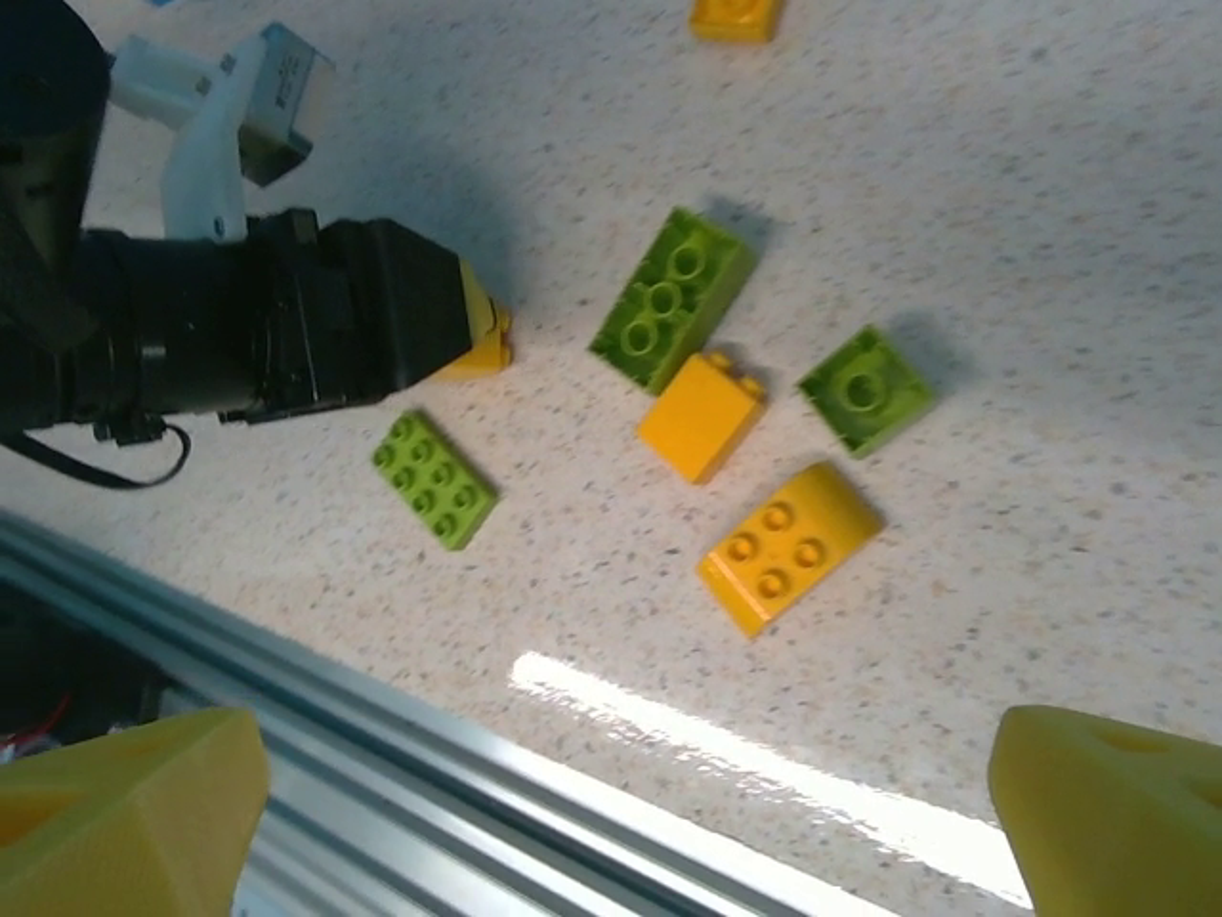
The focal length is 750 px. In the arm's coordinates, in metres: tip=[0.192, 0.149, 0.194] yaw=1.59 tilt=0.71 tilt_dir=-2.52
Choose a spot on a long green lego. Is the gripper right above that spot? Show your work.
Long green lego: at (669, 295)
Spot straight below the gripper: (857, 615)
Gap right in the image: about -0.061 m
Gap up in the image: about 0.117 m
Image right, in the arm's axes = (cos(yaw), sin(yaw)) = (cos(1.59), sin(1.59)) = (-0.019, 1.000)
Image up, in the arm's axes = (-sin(yaw), cos(yaw)) = (-1.000, -0.019)
Move = gap right * image right + gap up * image up = -0.061 * (-0.019, 1.000) + 0.117 * (-1.000, -0.019) = (-0.116, -0.063) m
Goal = tip + move = (0.192, 0.149) + (-0.116, -0.063) = (0.076, 0.086) m
Distance to move = sqrt((-0.116)^2 + (-0.063)^2) = 0.132 m
Lined up (within 0.02 m)? 0.132 >= 0.02, so no
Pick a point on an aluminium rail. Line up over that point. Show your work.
Aluminium rail: at (289, 726)
Spot straight below the gripper: (857, 615)
Gap right in the image: about -0.283 m
Gap up in the image: about -0.067 m
Image right, in the arm's axes = (cos(yaw), sin(yaw)) = (cos(1.59), sin(1.59)) = (-0.019, 1.000)
Image up, in the arm's axes = (-sin(yaw), cos(yaw)) = (-1.000, -0.019)
Move = gap right * image right + gap up * image up = -0.283 * (-0.019, 1.000) + (-0.067) * (-1.000, -0.019) = (0.072, -0.282) m
Goal = tip + move = (0.192, 0.149) + (0.072, -0.282) = (0.264, -0.133) m
Distance to move = sqrt(0.072^2 + (-0.282)^2) = 0.291 m
Lined up to begin with (within 0.02 m)? 0.291 >= 0.02, so no
